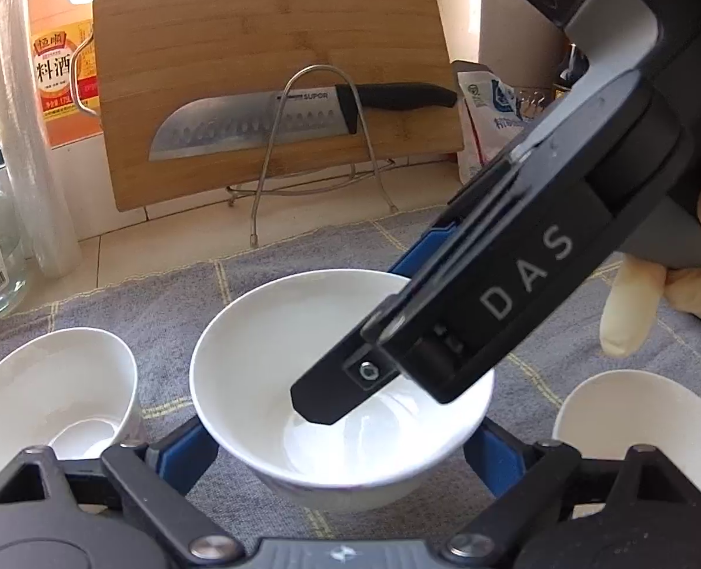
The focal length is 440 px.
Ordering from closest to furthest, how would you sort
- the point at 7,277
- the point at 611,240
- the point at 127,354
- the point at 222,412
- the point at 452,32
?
the point at 611,240, the point at 222,412, the point at 127,354, the point at 7,277, the point at 452,32

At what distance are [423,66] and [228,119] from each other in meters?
0.209

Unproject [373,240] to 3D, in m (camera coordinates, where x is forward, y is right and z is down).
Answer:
(0.378, 0.020, -0.039)

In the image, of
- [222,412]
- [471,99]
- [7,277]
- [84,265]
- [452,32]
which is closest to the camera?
[222,412]

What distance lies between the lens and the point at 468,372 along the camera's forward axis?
0.077 metres

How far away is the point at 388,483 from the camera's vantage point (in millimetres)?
106

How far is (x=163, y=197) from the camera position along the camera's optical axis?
334 millimetres

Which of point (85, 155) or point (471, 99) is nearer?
point (85, 155)

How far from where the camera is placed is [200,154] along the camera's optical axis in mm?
337

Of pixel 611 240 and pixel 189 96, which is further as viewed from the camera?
pixel 189 96

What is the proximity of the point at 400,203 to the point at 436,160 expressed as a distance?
15.2 centimetres

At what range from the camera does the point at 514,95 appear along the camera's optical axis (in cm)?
47.4

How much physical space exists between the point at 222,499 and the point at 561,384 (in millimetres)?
204

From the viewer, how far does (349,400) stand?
11.2cm

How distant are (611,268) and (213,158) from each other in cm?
36.7

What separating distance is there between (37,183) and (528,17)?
2.039 feet

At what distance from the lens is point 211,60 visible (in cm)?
32.5

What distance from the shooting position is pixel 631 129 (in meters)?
0.063

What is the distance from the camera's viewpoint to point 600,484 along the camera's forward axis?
0.083 m

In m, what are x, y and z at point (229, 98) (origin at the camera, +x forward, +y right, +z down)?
(0.332, -0.100, -0.157)

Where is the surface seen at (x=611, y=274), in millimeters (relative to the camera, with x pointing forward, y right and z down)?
(344, 236, -13)

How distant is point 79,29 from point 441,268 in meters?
0.417

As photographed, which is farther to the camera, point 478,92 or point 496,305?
point 478,92
